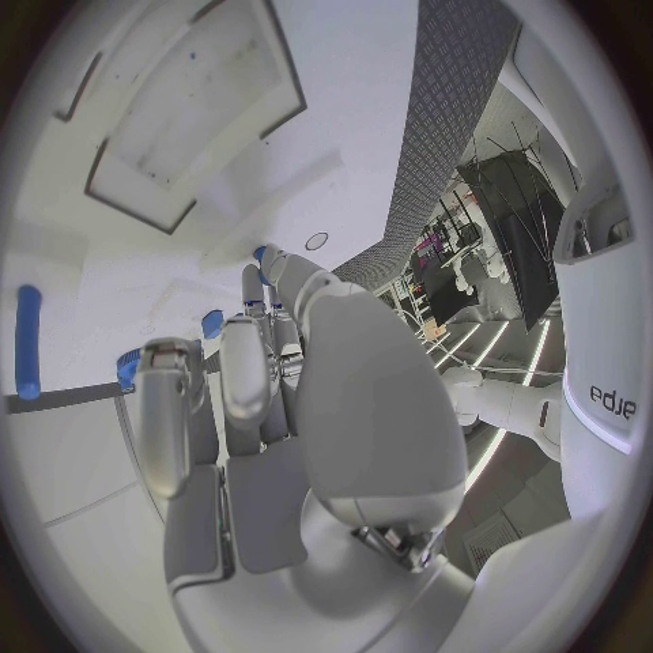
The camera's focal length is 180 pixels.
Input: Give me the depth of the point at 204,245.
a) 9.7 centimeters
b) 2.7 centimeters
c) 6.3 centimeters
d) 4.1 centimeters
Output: a
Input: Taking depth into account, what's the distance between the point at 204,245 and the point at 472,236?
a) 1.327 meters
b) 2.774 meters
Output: b
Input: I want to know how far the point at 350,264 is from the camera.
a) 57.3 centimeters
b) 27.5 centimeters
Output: b
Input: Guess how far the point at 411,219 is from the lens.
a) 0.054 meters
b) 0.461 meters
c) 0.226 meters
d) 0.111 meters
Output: c
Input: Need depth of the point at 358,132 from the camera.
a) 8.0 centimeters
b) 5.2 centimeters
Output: a
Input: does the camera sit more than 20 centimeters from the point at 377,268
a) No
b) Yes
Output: b
